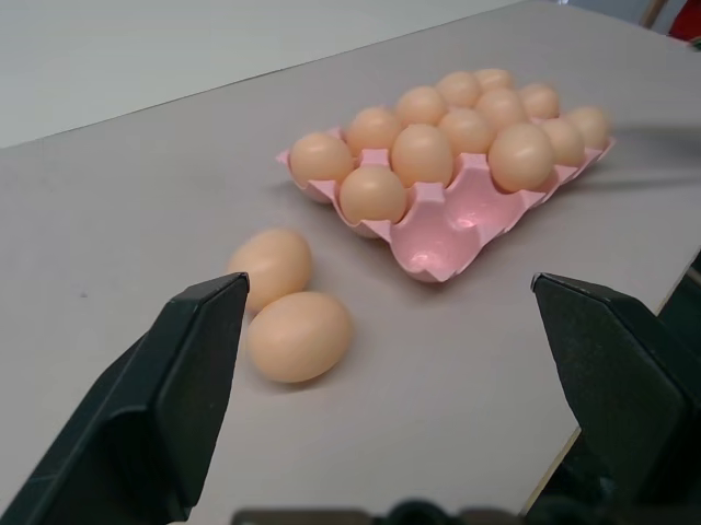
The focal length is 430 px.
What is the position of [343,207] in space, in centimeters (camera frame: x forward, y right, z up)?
(23.7, -0.4, 3.1)

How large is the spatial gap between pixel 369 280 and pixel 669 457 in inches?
7.27

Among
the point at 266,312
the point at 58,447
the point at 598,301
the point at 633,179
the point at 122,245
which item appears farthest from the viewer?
the point at 633,179

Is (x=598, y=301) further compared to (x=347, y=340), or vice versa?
(x=347, y=340)

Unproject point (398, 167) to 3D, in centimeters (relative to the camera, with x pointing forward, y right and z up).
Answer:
(26.1, 2.9, 5.8)

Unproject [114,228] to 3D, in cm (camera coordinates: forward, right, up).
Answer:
(24.6, -13.5, 2.1)

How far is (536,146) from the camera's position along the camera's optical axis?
0.842 ft

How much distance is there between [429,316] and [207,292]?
0.163 metres

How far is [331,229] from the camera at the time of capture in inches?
10.58

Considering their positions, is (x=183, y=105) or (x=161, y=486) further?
(x=183, y=105)

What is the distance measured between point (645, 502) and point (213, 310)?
0.077 meters

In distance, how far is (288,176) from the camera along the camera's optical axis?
301 mm

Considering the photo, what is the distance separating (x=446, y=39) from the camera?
520 mm

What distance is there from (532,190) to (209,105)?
0.262 metres

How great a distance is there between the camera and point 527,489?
6.75 inches

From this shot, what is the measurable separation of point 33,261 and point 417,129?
0.225 metres

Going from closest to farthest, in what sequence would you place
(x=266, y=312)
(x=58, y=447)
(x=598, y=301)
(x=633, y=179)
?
(x=58, y=447) < (x=598, y=301) < (x=266, y=312) < (x=633, y=179)

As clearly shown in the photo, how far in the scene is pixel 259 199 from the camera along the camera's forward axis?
0.919ft

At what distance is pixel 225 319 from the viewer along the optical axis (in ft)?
0.277

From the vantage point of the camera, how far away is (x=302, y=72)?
1.374 feet

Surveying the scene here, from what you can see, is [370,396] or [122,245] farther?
[122,245]

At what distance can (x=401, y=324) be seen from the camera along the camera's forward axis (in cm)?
22.1

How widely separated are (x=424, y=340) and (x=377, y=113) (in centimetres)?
14.9
